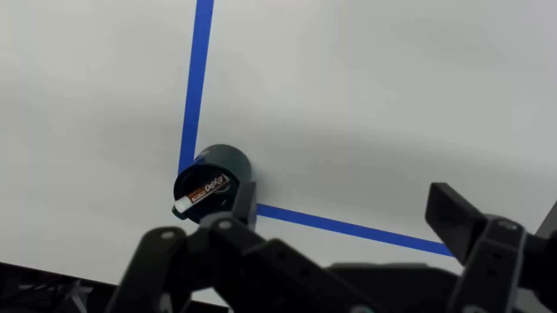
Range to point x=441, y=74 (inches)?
Approximately 18.0 inches
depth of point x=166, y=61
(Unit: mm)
Approximately 474 millimetres
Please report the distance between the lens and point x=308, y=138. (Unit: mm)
Approximately 509 millimetres
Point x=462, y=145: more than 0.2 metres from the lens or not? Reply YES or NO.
YES
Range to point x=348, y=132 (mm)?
Approximately 500 millimetres
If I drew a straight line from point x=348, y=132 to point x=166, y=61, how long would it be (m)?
Approximately 0.297 metres
